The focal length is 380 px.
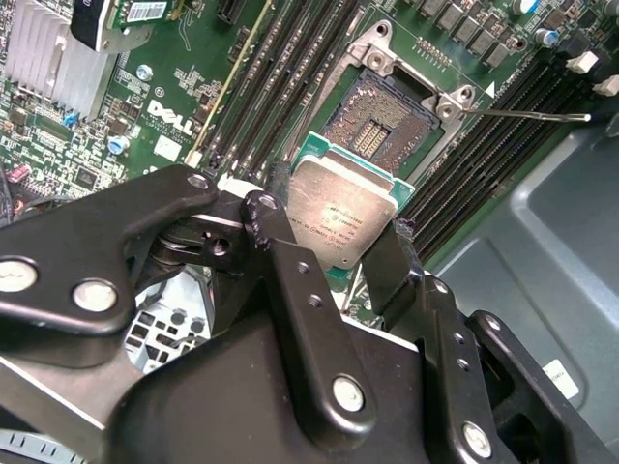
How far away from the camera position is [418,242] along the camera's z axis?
0.814 feet

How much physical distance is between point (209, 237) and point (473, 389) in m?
0.08

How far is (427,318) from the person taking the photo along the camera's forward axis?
104mm

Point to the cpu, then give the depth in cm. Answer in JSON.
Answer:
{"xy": [343, 207], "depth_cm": 14.3}

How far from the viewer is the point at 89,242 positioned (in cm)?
7.1

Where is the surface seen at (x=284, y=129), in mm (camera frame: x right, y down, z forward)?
(-13, -56, 212)

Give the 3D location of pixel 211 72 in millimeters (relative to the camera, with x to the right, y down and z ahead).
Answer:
(-51, -83, 200)

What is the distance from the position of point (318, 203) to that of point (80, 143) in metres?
0.16

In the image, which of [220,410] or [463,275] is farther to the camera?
[463,275]

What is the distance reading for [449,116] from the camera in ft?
0.66

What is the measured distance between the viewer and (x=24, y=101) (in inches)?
8.21

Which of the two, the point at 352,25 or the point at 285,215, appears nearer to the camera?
the point at 285,215

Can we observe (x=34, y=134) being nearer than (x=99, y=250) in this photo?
No

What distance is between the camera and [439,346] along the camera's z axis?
0.300ft

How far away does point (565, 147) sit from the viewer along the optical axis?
0.705 feet

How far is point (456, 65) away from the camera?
195 millimetres

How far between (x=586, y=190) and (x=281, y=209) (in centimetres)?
16.8

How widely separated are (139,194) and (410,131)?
16.2cm
